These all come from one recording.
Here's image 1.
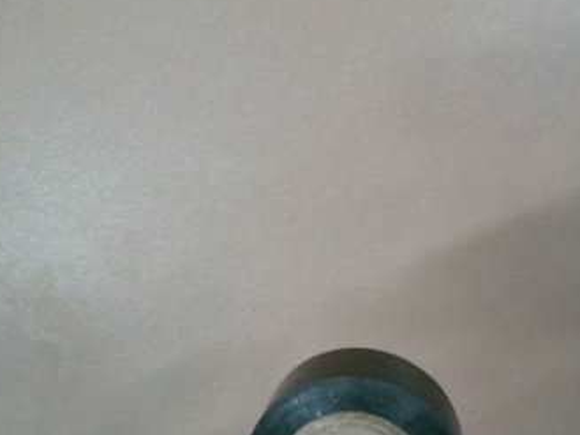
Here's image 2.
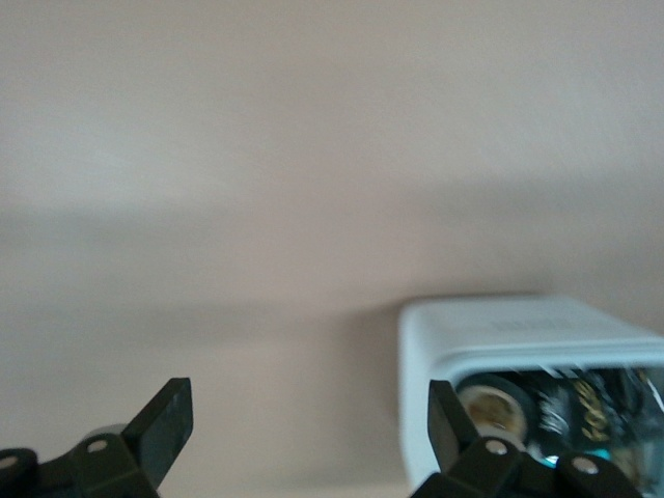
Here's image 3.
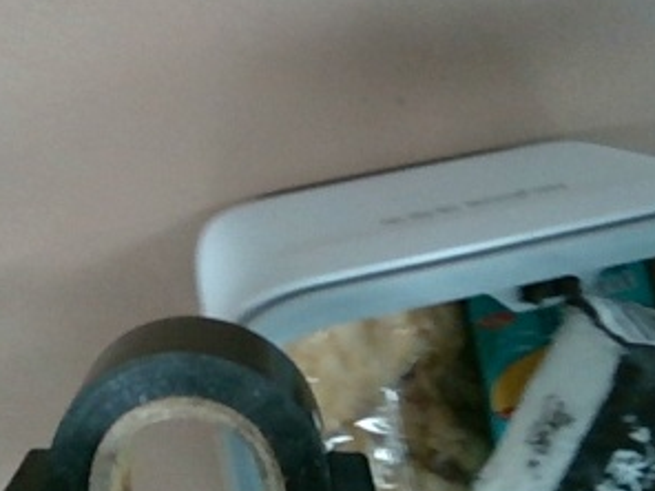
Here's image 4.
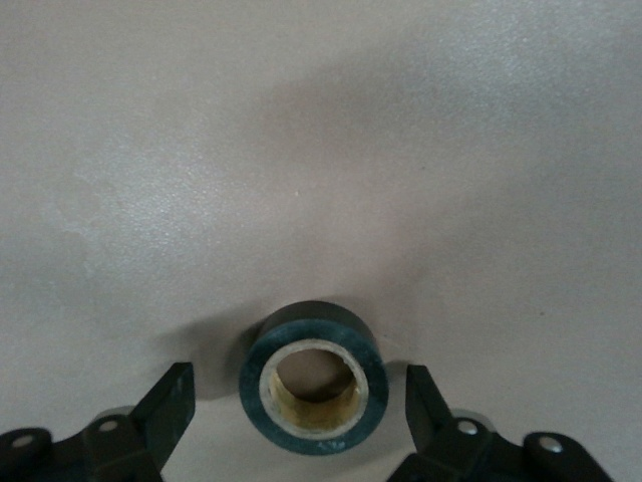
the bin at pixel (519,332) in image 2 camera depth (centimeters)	24.3
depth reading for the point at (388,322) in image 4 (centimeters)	14.4
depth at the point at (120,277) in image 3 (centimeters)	28.2
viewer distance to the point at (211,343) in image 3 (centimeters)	14.0
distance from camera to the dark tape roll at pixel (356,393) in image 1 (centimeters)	13.4
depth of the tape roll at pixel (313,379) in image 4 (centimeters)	14.8
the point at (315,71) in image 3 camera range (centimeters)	27.9
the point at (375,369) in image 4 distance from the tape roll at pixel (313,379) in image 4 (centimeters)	3.1
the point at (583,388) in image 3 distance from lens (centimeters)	19.1
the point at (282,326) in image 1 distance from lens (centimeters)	28.0
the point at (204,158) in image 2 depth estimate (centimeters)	30.9
